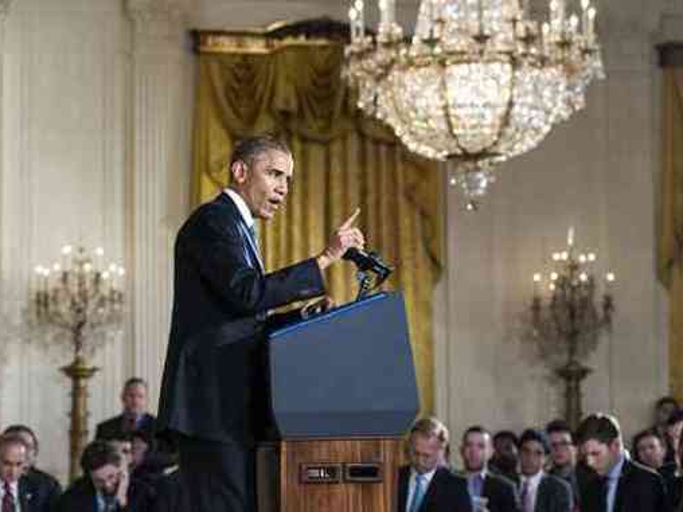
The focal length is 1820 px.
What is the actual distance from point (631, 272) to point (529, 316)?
3.18ft

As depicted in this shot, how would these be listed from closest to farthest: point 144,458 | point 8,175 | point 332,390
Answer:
point 332,390
point 144,458
point 8,175

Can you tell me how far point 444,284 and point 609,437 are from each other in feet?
20.9

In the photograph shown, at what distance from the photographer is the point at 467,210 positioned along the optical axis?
15248 mm

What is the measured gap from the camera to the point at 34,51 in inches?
563

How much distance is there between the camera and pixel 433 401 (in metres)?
15.0

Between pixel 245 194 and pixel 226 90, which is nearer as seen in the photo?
pixel 245 194

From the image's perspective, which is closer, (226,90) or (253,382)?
(253,382)

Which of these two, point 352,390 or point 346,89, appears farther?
point 346,89

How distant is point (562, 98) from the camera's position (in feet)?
38.3

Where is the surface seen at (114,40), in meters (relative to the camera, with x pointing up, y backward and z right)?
(1.71, -14.47, -1.80)

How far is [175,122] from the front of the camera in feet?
47.9

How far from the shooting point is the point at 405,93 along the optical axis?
11.5 m

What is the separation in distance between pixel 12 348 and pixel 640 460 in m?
5.51

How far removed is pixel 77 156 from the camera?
14.4 m

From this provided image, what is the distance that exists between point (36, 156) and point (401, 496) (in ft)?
18.3

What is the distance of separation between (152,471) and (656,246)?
567 centimetres

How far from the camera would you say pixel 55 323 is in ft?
46.0

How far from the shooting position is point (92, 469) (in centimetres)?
992

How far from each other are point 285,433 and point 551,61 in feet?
24.5

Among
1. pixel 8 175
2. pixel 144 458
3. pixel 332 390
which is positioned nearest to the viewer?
pixel 332 390

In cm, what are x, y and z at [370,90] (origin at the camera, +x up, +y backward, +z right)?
(107, -1179, 19)

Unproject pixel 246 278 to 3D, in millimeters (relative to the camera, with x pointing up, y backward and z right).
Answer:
(-55, -4386, -228)
